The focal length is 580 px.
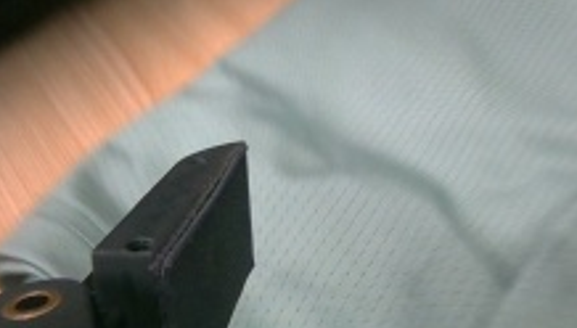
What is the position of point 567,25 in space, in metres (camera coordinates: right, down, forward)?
(0.090, -0.045, 0.173)

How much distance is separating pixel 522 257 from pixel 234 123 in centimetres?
9.6

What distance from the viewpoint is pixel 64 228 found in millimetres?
180

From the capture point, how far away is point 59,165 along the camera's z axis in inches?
7.69

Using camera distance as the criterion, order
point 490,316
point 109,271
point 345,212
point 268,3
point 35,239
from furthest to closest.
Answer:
point 268,3
point 35,239
point 345,212
point 490,316
point 109,271

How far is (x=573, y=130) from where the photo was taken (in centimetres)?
15.5

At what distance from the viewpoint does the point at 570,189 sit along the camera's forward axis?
0.480ft

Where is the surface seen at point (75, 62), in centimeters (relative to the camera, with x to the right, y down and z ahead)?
(-7.4, -3.7, 21.7)

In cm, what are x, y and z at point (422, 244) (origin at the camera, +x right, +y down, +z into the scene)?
(3.6, 2.1, 15.0)

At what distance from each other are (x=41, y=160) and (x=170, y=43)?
0.187 feet

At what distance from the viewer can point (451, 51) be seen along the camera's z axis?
0.18 metres

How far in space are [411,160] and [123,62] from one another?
11.0cm

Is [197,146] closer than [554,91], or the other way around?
[554,91]

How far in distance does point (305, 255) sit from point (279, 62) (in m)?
0.07

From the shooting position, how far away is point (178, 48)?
20.9 cm

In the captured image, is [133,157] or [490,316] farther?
[133,157]

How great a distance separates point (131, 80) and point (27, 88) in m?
0.04

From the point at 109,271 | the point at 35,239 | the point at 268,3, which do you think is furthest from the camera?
the point at 268,3

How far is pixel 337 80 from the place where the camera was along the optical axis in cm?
18.4

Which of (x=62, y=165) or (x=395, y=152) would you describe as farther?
(x=62, y=165)

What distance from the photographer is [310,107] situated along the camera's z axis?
0.595ft

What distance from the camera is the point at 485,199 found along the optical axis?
15.2 centimetres
